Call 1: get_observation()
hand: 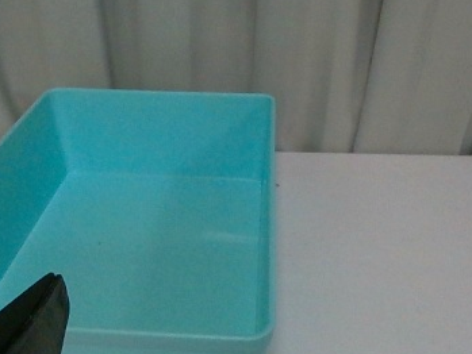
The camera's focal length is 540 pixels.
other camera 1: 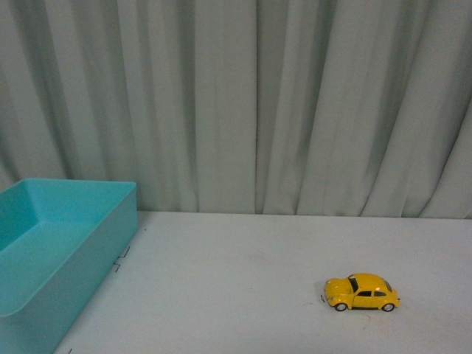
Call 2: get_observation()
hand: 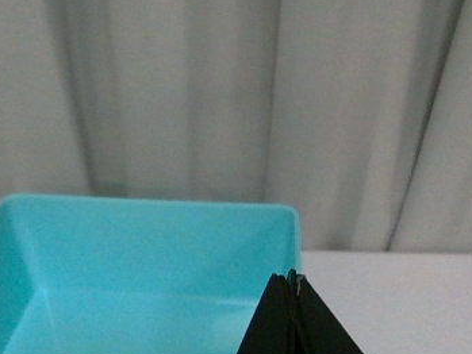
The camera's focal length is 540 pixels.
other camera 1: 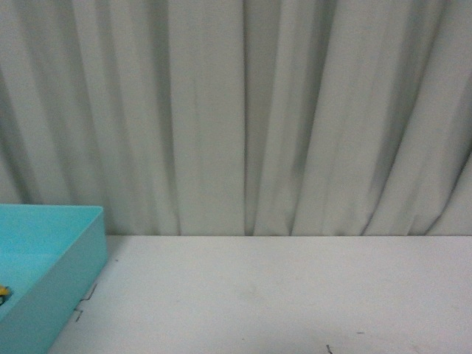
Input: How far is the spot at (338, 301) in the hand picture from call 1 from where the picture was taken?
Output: 45.0 cm.
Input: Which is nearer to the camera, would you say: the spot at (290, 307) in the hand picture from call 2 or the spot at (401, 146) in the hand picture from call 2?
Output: The spot at (290, 307) in the hand picture from call 2 is closest.
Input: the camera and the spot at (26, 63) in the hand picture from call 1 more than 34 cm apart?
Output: Yes.
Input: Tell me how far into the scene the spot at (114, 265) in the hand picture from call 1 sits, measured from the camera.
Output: Looks like 47.6 cm.
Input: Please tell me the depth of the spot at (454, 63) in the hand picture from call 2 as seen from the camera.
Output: Depth: 39.7 cm.
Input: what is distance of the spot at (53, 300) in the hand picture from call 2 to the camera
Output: Roughly 47.9 cm.
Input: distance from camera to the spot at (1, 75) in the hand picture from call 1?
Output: 57.9 cm from the camera.
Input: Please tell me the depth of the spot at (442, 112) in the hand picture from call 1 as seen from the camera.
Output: It's 58.9 cm away.
